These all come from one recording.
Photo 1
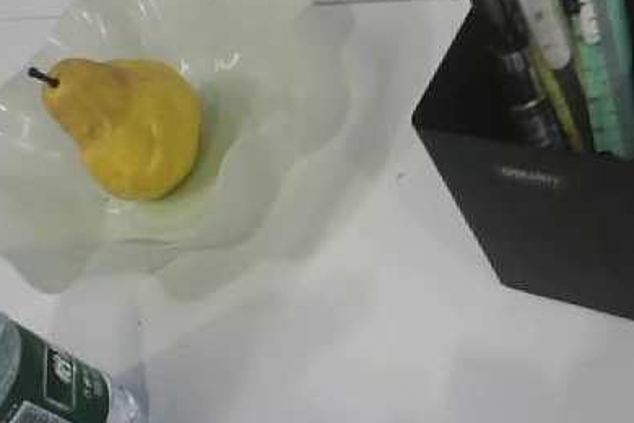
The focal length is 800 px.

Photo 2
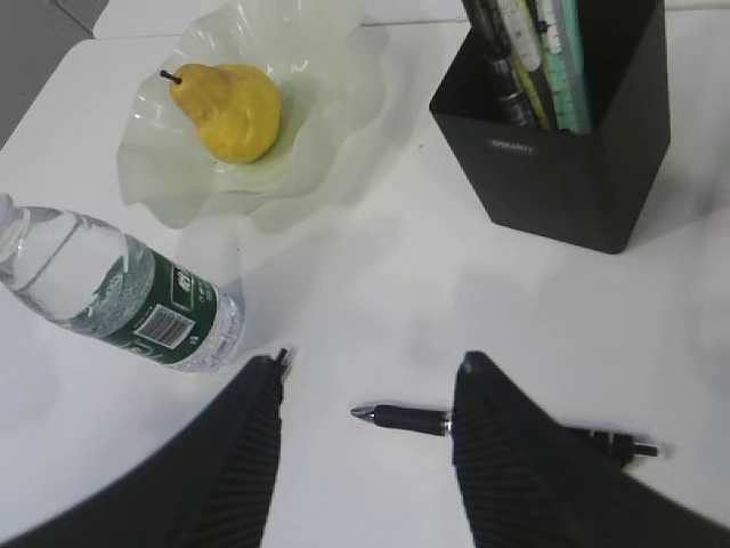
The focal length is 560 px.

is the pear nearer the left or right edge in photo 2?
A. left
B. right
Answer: A
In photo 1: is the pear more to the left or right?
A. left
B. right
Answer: A
